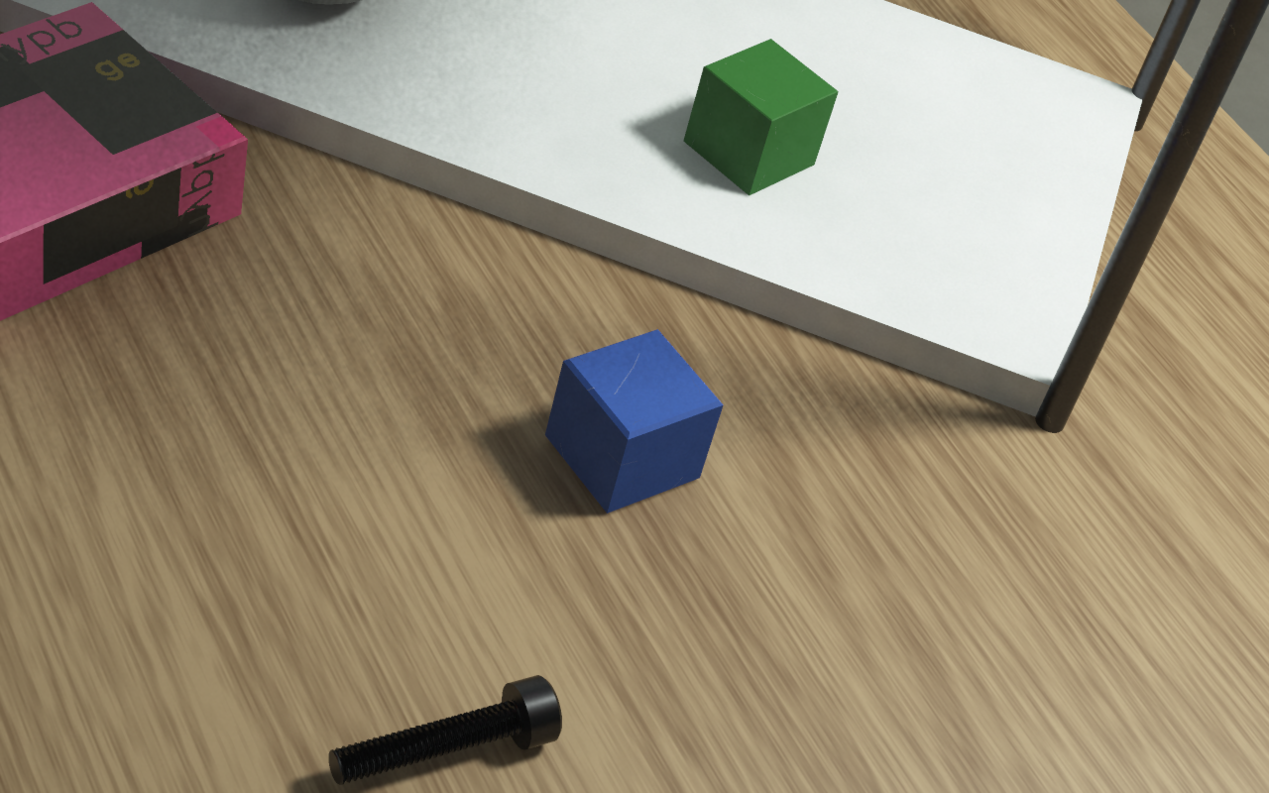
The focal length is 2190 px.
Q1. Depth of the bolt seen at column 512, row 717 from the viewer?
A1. 48 centimeters

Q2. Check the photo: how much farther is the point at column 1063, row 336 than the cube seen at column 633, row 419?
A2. 8 centimeters

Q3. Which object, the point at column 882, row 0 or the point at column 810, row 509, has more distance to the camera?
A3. the point at column 882, row 0

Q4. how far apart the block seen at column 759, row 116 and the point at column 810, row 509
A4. 12 centimeters

